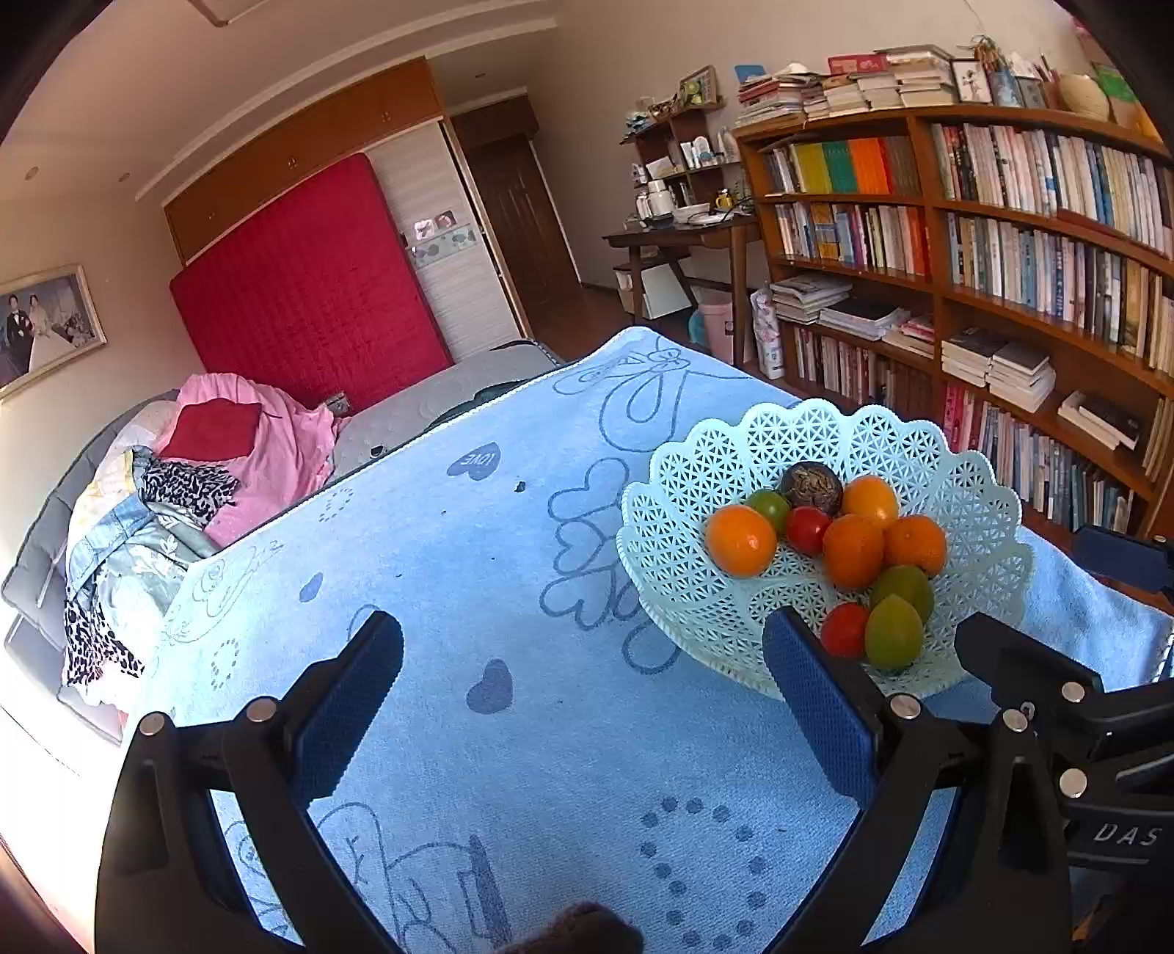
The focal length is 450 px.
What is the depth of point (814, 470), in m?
0.247
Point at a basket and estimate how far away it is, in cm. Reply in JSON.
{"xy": [706, 610], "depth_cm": 21.2}
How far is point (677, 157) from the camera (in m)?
2.003
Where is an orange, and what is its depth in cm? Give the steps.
Pixel: (739, 538)
Endpoints: (716, 564), (764, 516)
Apparent size = sqrt((764 - 716)**2 + (564 - 516)**2) = 68 px
Actual size ~ 3.6 cm
Depth = focal length * actual size / apparent size = 450 * 3.6 / 68 = 23.8 cm
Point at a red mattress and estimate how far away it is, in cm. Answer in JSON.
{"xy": [307, 303], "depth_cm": 246.5}
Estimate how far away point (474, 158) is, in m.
4.194
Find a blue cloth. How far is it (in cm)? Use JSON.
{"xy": [548, 756], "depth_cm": 19.6}
